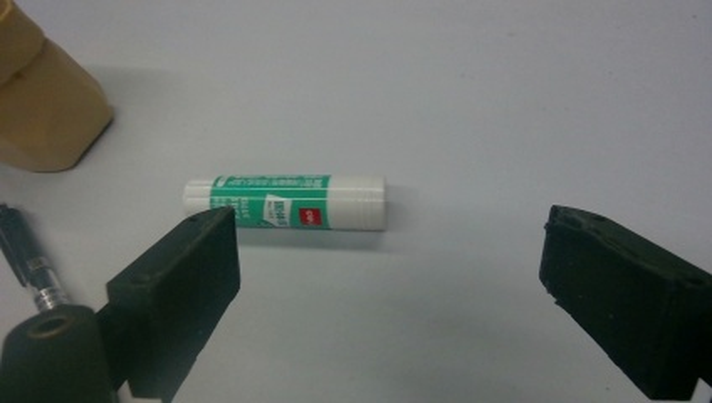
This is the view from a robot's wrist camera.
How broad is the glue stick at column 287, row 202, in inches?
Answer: 0.9 in
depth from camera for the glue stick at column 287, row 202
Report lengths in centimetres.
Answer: 16.3 cm
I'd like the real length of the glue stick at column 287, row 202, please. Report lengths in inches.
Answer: 3.7 in
